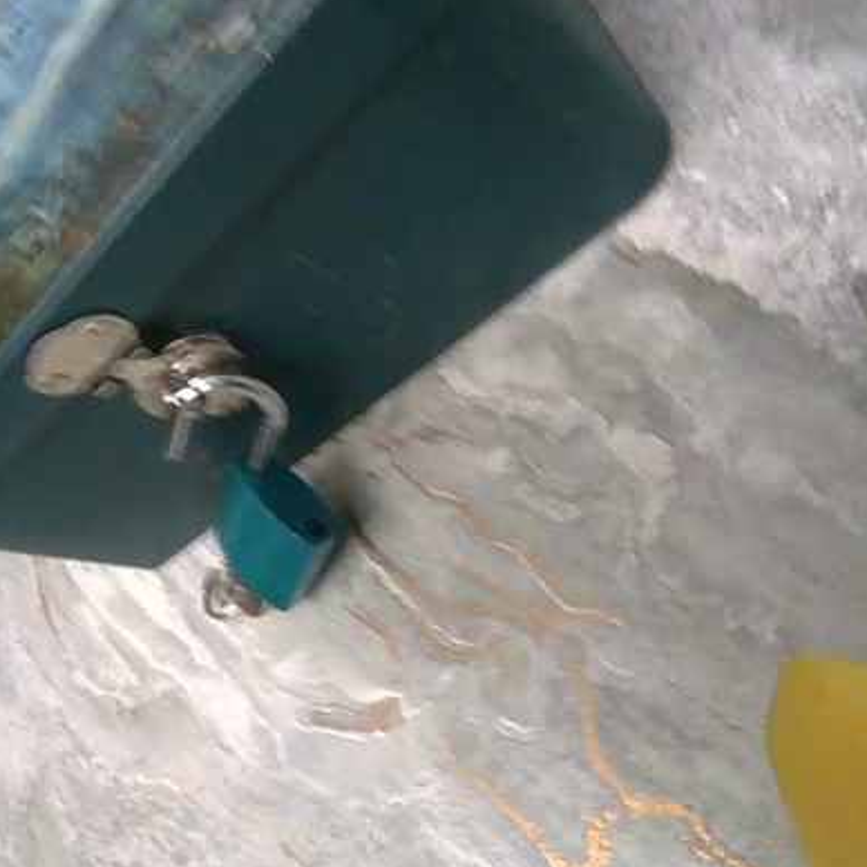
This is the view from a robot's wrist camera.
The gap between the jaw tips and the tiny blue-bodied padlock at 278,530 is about 7 centimetres.
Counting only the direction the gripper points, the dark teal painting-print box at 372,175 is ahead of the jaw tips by 6 centimetres.
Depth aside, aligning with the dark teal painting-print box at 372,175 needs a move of 0 centimetres to the right and 4 centimetres up.
